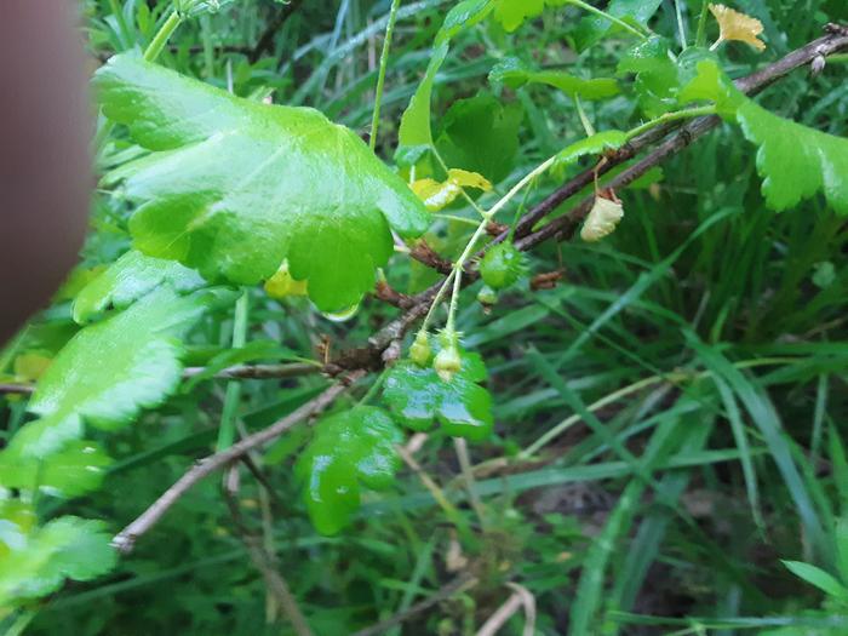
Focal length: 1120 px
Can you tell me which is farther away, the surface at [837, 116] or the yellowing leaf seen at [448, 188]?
the surface at [837, 116]

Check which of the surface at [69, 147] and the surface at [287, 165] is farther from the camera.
the surface at [287, 165]

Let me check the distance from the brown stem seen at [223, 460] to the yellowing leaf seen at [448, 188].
around 7.6 cm

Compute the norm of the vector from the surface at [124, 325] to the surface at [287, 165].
around 4.6 cm

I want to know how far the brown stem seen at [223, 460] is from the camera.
around 23.9 cm

